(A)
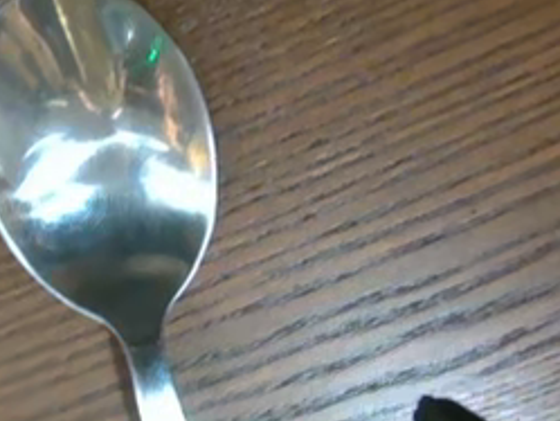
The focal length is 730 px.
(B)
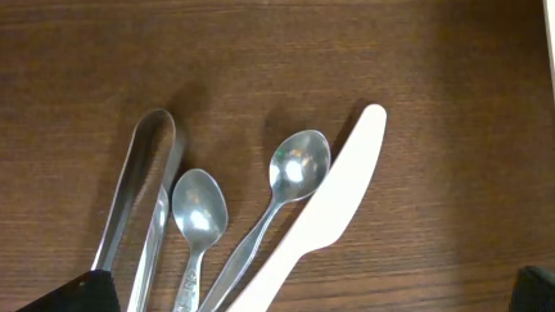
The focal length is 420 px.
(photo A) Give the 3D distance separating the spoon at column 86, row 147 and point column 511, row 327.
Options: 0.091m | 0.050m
0.091m
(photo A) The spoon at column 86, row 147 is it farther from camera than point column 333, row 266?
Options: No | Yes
No
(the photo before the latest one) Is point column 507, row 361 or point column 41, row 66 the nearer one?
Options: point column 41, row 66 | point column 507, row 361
point column 41, row 66
